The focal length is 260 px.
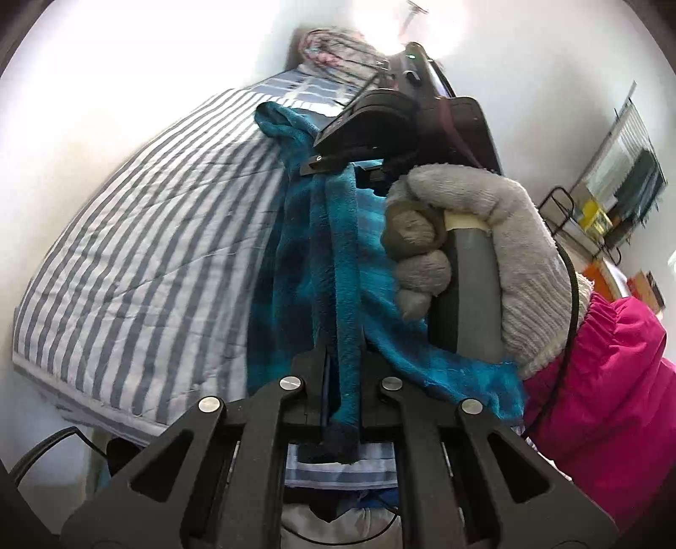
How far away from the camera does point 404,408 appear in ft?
0.22

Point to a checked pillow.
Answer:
(309,87)

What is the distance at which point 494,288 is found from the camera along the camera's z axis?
0.11 m

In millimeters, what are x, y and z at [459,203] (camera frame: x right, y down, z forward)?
(57, -31, 113)

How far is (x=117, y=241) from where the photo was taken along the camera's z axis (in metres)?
0.21

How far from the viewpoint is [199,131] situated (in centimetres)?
39.9

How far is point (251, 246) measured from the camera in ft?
0.85

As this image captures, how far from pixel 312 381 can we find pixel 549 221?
8.589 ft

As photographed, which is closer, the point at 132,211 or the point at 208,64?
the point at 132,211

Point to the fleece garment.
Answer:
(296,270)

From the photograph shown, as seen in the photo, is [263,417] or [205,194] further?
[205,194]

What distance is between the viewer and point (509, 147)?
60.52 inches

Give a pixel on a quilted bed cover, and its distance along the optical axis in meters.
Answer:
(140, 262), 0.206 meters

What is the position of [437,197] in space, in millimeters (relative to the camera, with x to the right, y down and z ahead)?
(47, -34, 115)

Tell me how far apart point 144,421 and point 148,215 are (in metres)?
0.23

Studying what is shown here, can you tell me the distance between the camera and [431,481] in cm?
4.1

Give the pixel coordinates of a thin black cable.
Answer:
(574,304)

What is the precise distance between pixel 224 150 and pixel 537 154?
7.390 ft

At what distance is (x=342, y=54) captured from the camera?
0.90 metres

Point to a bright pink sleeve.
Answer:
[600,380]

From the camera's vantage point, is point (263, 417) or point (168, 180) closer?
point (263, 417)

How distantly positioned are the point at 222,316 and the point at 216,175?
0.21 m
